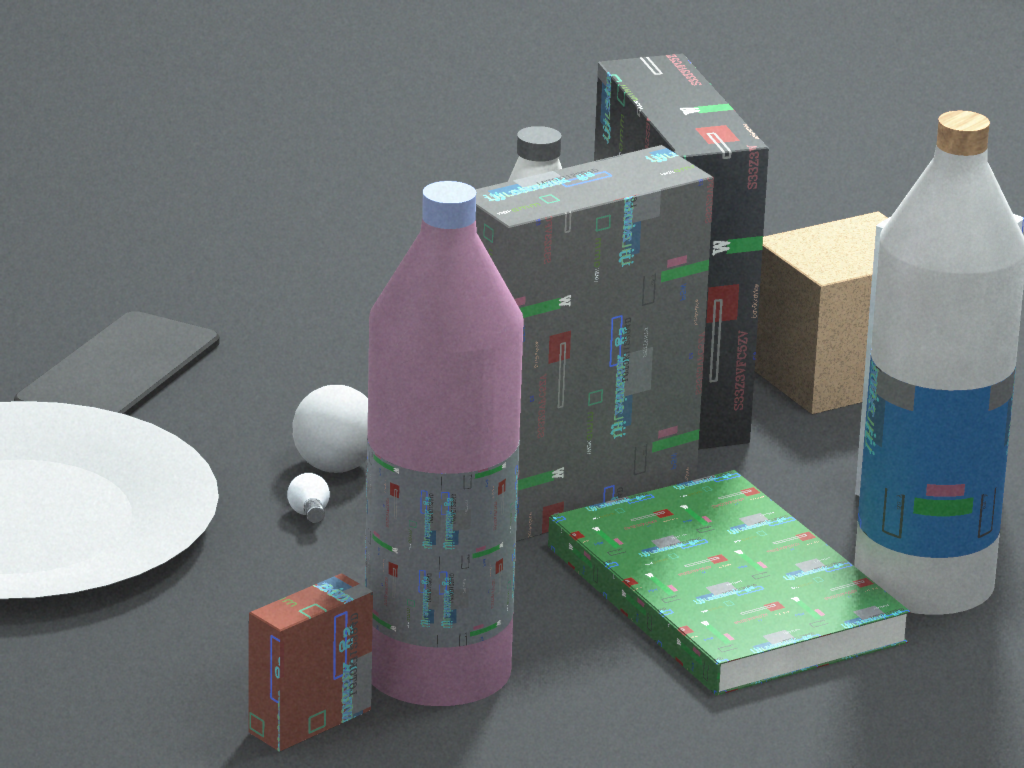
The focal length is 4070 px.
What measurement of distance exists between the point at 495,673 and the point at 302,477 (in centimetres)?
24.6

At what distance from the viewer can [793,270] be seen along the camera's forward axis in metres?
2.718

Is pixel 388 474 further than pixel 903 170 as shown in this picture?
No

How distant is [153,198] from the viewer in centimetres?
301.4

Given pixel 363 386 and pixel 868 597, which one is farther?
pixel 363 386

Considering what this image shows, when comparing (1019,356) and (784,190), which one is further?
(784,190)

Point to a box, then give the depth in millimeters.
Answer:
[310, 661], 2331 millimeters

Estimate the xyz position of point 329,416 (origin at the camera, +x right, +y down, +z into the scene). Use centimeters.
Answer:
(-11.7, 2.1, 261.0)

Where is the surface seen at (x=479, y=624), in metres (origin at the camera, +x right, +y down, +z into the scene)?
(-0.019, 0.140, 2.374)

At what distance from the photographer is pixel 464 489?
91.62 inches

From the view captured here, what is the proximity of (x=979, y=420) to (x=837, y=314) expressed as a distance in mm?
278

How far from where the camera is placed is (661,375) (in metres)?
2.579

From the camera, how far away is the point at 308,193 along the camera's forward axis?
9.941 feet

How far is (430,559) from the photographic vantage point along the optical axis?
2.346m

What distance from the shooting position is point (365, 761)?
2.335 meters

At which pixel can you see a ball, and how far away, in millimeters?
(332, 428), 2608 millimeters

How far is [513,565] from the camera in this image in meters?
2.388

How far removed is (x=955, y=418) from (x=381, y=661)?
37.4cm

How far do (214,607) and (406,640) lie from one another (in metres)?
0.163
